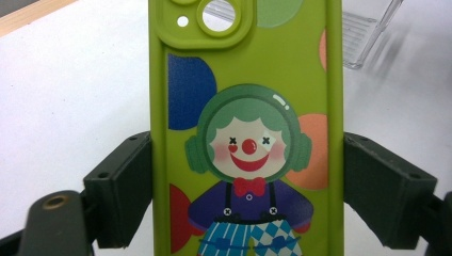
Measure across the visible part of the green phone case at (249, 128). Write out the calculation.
Actual size ≈ 6.7 cm
Opposite edges: (151, 128), (341, 128)
Apparent size = 341 - 151 = 190 px
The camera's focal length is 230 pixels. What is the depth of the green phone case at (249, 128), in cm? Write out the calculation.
Depth = focal length × actual size / apparent size = 230 × 6.7 / 190 = 8.1 cm
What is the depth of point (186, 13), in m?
0.08
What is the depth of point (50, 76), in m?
0.24
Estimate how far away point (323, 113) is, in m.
0.08
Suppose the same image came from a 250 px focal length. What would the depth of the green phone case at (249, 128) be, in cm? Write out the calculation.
Depth = focal length × actual size / apparent size = 250 × 6.7 / 190 = 8.8 cm
